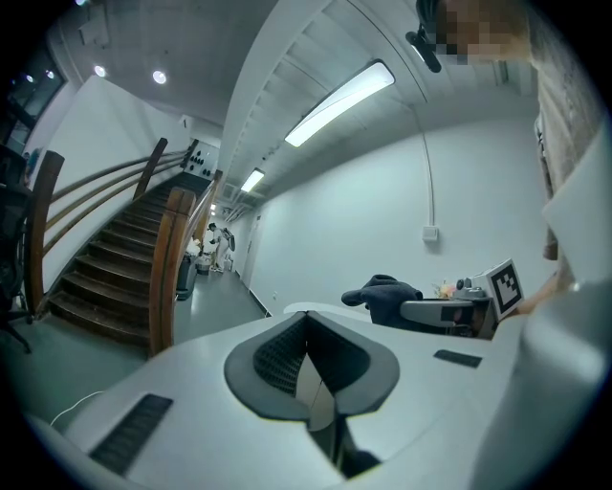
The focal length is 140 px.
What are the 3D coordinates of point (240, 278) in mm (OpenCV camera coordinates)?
(-1834, 999, 3795)

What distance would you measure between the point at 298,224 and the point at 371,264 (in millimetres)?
1195

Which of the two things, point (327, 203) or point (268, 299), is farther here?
point (268, 299)

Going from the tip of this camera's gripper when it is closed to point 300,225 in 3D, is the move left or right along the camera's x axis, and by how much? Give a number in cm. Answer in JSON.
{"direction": "left", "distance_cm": 7.7}

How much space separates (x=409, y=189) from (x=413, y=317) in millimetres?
1050

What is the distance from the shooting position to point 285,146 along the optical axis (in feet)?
6.409

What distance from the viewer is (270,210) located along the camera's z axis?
3.062m

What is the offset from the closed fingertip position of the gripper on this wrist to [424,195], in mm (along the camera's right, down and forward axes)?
(784, -368, 676)

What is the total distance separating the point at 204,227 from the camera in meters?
2.379

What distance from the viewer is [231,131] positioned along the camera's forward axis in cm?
148.1

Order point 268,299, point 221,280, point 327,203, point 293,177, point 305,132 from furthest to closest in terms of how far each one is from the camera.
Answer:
point 221,280 → point 293,177 → point 268,299 → point 327,203 → point 305,132

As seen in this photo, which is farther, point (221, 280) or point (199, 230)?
point (221, 280)

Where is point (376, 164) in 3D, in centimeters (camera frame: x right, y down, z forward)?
(64.6, -72.1, 115.6)

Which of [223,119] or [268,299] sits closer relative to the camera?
[268,299]

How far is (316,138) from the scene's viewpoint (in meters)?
1.684

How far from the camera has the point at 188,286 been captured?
1760 millimetres

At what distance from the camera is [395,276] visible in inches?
33.34

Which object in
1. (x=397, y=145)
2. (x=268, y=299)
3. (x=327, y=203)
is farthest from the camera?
(x=268, y=299)

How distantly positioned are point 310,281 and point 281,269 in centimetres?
68.3

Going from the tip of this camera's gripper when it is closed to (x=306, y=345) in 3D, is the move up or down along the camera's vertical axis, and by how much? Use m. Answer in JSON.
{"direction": "down", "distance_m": 0.025}

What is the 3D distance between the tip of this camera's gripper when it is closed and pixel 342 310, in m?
0.938

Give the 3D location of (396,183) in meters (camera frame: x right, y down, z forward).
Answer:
(0.702, -0.460, 0.969)

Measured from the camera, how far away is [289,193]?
247.8 centimetres

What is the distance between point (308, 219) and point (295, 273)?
2.257ft

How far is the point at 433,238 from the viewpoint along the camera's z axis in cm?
66.8

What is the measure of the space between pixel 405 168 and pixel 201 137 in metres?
6.136

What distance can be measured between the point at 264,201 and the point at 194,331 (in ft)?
10.452
